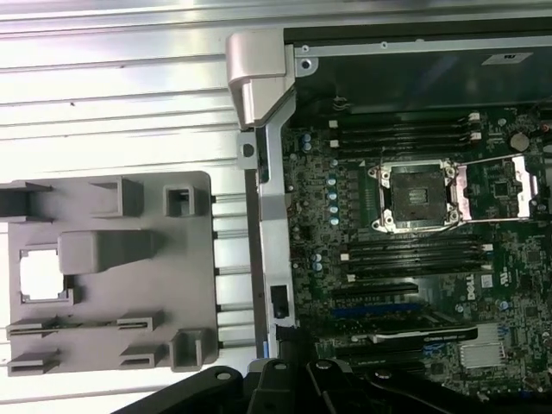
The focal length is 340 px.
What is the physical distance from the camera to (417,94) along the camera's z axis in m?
0.321

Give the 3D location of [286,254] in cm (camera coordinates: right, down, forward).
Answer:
(0.7, 2.6, 20.7)

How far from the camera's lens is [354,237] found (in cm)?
36.1

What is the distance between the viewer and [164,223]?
1.211ft

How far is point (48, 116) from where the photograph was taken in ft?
1.236

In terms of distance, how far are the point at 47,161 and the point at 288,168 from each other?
26.6 centimetres

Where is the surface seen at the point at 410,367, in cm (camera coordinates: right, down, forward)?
(14.2, 16.4, 35.5)

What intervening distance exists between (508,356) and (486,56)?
303mm

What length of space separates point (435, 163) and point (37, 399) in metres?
0.497

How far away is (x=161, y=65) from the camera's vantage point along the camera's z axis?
38.1 cm

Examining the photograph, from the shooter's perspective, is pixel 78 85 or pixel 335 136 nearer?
pixel 335 136

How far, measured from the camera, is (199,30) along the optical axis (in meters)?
0.383

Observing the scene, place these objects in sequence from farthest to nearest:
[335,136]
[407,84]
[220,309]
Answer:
1. [220,309]
2. [335,136]
3. [407,84]

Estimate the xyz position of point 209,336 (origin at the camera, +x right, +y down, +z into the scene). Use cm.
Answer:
(-7.0, 13.3, 36.3)

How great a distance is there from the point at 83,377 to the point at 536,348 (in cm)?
48.5

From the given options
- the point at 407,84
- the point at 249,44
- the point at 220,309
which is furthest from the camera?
the point at 220,309

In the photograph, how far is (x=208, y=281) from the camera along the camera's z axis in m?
0.368

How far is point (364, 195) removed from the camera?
36.3cm

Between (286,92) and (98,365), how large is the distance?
0.342 metres

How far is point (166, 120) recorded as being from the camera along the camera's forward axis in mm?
379

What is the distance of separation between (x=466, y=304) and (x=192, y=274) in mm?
293

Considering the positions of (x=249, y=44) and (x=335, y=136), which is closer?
(x=249, y=44)

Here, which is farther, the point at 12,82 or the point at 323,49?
the point at 12,82
